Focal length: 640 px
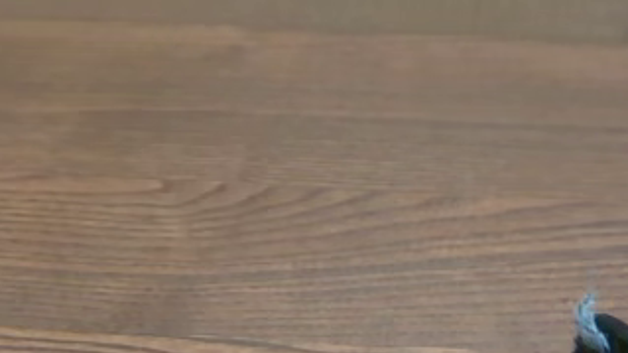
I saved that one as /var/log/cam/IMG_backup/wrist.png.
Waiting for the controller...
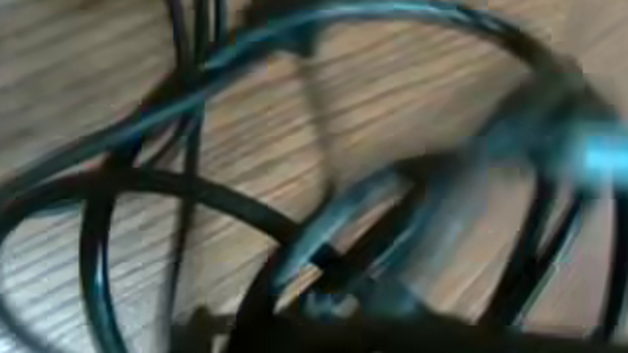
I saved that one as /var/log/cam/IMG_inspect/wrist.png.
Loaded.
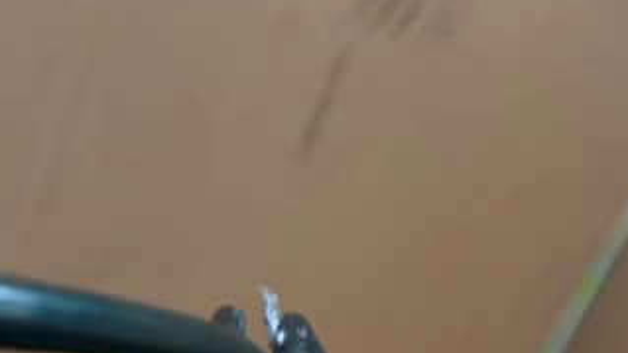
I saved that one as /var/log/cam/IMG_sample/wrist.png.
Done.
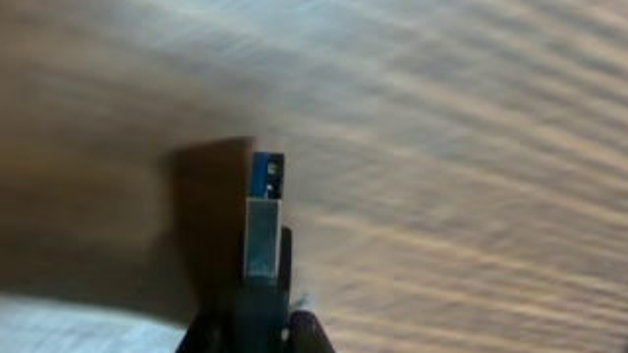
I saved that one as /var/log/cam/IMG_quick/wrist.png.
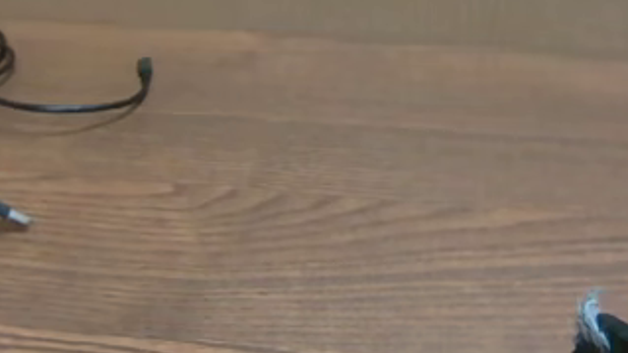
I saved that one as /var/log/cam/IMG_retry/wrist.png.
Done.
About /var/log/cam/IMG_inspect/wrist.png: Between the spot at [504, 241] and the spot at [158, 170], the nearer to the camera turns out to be the spot at [158, 170].
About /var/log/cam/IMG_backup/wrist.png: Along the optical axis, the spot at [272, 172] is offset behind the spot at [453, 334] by 3.9in.
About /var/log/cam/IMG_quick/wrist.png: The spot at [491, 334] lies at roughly 5.0in from the camera.
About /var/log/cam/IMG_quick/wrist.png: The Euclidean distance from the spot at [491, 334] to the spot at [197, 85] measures 3.0in.
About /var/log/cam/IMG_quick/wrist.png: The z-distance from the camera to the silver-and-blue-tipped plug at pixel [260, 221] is 3.5in.
